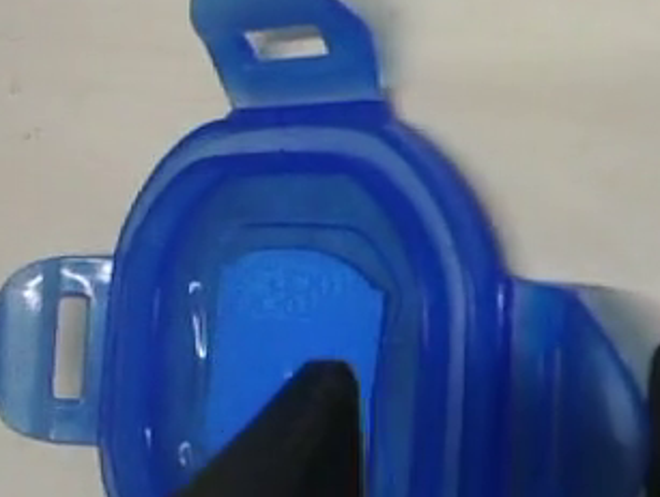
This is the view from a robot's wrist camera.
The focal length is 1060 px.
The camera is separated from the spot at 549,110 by 134 mm.
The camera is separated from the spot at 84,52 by 206 mm.
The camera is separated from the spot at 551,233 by 133 mm.
